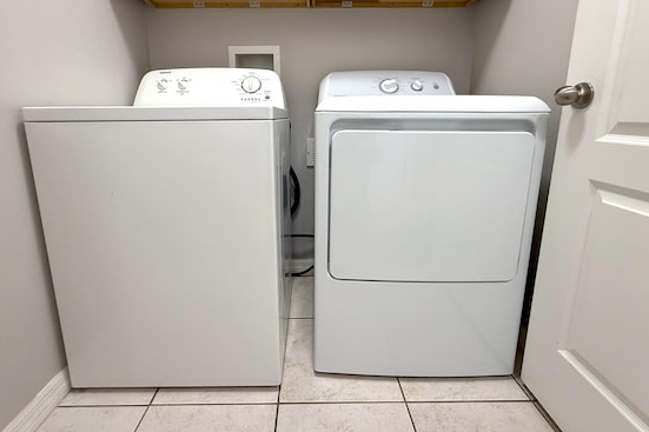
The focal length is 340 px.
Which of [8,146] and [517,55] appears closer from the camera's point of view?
[8,146]

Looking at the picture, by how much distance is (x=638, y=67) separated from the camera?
27.2 inches

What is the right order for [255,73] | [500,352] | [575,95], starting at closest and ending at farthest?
[575,95] < [500,352] < [255,73]

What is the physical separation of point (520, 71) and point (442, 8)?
595mm

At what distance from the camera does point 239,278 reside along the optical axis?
97 cm

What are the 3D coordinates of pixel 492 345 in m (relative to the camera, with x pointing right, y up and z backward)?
(0.54, -0.42, -1.13)

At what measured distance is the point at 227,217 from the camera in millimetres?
911

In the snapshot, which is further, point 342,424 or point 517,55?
point 517,55

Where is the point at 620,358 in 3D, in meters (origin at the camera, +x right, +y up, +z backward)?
(0.64, -0.31, -0.77)

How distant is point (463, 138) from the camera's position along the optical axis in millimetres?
925

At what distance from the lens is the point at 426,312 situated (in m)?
1.08

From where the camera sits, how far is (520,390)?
113 centimetres

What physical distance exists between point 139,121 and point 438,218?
0.85 meters

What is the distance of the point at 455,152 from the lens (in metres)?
0.94

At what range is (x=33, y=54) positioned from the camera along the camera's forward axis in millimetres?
888

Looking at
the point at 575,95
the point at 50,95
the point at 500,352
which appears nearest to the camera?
the point at 575,95

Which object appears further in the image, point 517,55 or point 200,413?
point 517,55

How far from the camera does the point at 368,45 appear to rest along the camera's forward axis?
5.41ft

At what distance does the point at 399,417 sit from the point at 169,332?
2.40 ft

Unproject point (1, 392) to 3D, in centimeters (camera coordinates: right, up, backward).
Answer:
(-82, -45, -85)

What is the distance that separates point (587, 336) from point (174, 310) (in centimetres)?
109

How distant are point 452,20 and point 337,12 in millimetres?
568

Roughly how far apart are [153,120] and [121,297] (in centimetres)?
53
